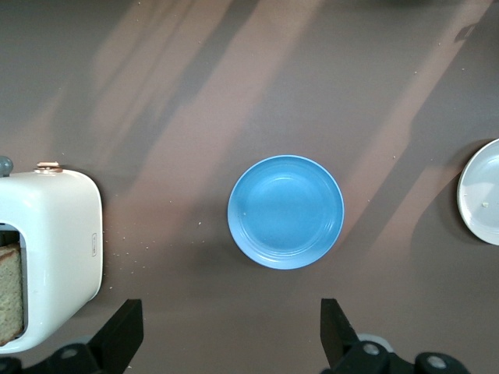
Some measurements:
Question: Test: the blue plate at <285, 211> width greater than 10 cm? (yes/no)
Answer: yes

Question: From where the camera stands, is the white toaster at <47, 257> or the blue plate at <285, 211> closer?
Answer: Pretty sure it's the white toaster.

